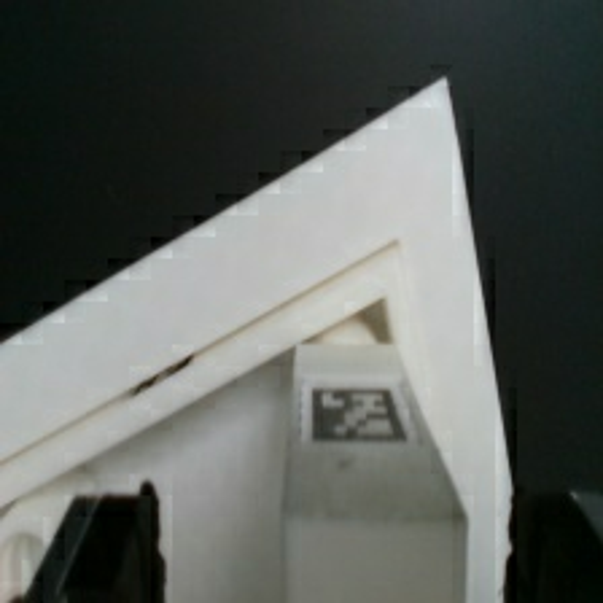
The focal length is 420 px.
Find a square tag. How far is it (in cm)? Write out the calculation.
Pixel: (356, 413)
Opposite edges: (313, 414), (399, 414)
Size in pixels = 399 - 313 = 86 px
Actual size: about 2.0 cm
Depth = focal length * actual size / size in pixels = 420 * 2.0 / 86 = 9.8 cm
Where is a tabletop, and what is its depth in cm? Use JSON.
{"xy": [189, 114], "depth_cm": 14.4}
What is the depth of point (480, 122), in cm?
14.0
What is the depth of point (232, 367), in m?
0.12
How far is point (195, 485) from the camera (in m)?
0.16
